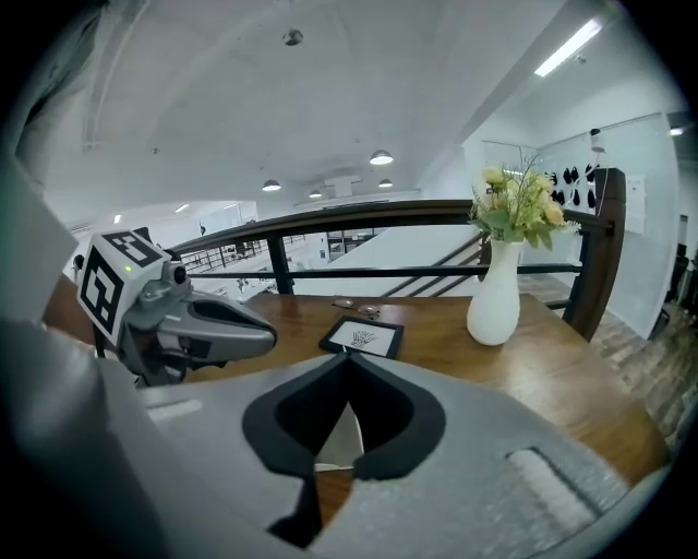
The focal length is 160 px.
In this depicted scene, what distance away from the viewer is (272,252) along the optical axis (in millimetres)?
644

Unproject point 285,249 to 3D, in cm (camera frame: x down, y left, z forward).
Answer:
(-11.0, 29.7, 69.4)

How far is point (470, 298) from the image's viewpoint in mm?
424

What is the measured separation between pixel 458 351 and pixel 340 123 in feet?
13.877

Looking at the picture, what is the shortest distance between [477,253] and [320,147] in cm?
417.5

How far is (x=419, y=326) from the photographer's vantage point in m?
0.350

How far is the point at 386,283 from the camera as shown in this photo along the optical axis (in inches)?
79.33

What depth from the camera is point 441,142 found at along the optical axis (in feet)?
7.818

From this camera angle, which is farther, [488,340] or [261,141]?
[261,141]

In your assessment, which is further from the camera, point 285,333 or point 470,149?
point 470,149

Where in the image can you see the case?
[338,439]

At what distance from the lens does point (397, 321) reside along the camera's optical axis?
37.9 centimetres

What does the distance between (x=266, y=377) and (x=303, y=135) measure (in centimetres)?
444.5

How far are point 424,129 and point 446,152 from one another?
65.0cm

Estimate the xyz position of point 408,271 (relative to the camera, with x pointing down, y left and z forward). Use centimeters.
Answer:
(-1.0, -19.6, 55.3)

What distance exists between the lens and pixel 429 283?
6.462 feet

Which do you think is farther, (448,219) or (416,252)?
(416,252)

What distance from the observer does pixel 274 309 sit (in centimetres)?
49.0
